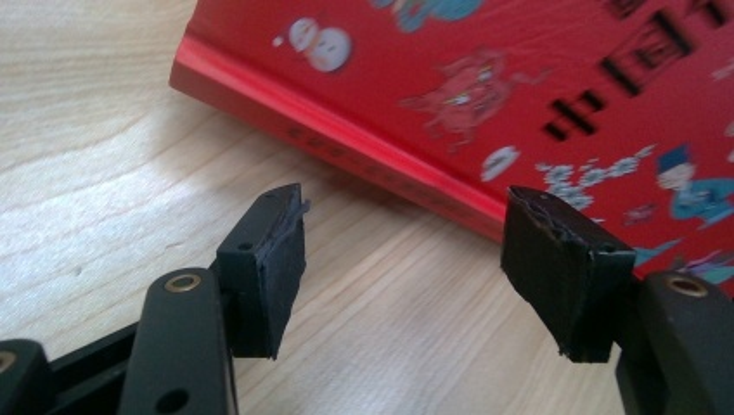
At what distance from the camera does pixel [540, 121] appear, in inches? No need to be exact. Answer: 4 inches.
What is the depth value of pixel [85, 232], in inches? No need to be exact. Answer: 3 inches.
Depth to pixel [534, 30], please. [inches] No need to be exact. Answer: 4 inches.
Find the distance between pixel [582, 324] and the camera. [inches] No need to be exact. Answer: 3 inches.
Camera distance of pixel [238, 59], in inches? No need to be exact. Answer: 4 inches.
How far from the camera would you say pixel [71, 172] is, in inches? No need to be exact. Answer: 4 inches.
